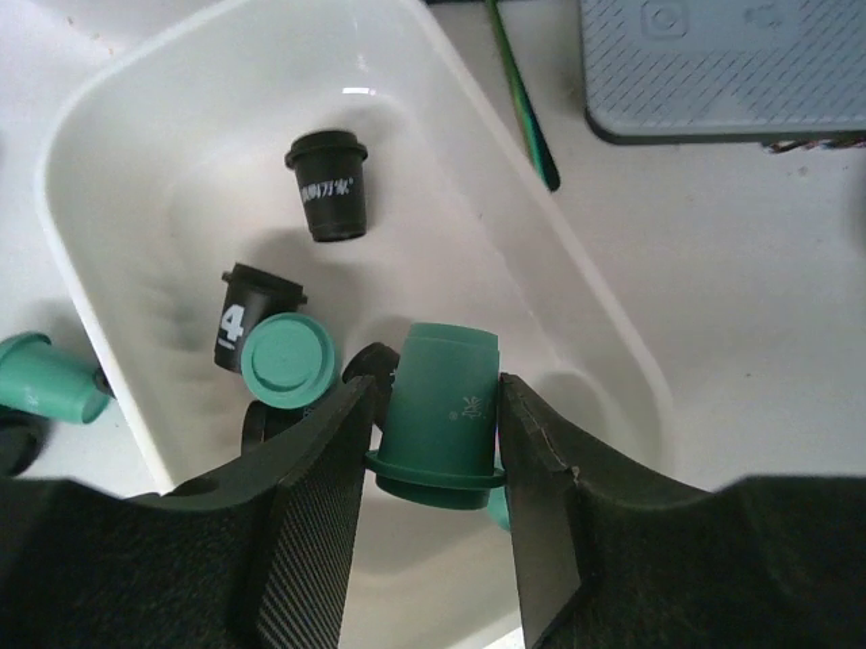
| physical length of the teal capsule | 0.045 meters |
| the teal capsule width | 0.028 meters |
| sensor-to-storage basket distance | 0.230 meters |
